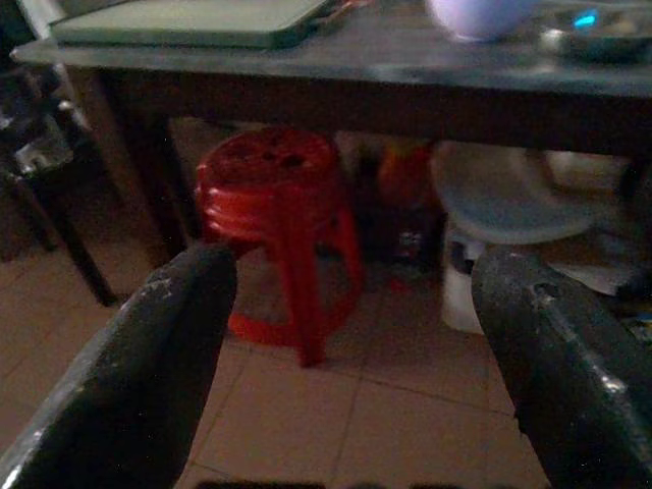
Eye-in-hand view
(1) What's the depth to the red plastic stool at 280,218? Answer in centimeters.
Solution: 73.8 cm
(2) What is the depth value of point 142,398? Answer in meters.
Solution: 0.059 m
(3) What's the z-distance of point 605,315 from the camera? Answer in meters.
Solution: 0.069 m
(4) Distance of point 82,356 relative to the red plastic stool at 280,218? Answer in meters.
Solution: 0.682 m
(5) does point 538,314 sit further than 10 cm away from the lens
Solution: nope
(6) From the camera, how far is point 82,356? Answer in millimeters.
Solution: 60 mm
